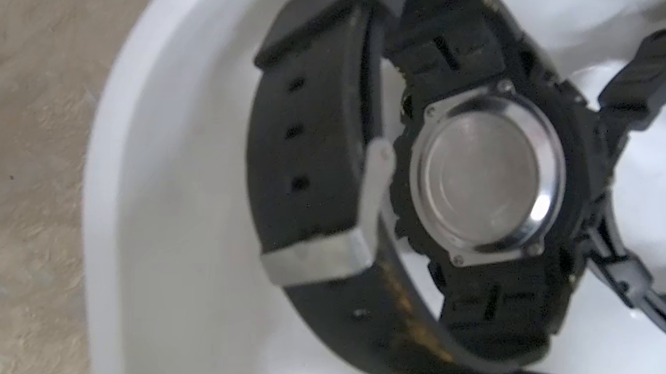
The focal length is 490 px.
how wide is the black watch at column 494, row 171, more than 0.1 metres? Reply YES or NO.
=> NO
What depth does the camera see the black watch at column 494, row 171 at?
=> 111 millimetres
